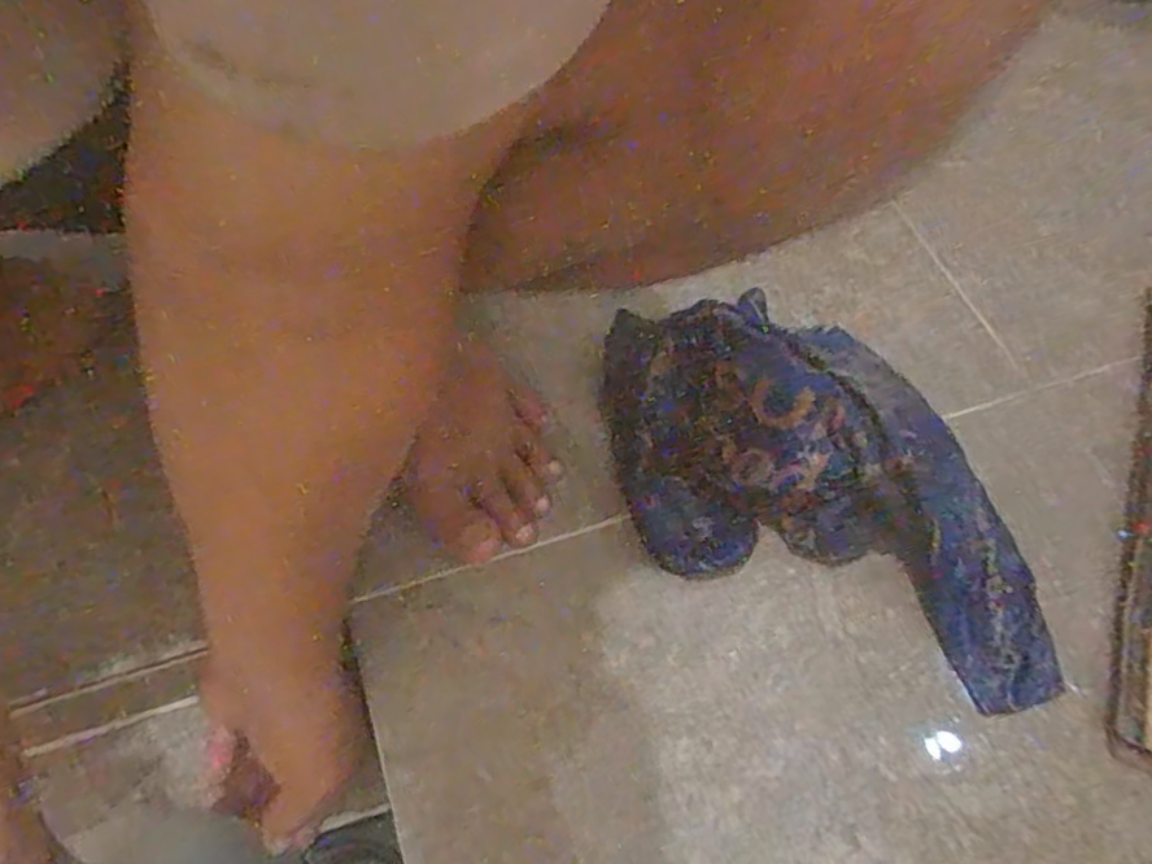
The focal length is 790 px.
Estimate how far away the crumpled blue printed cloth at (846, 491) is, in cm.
48.2
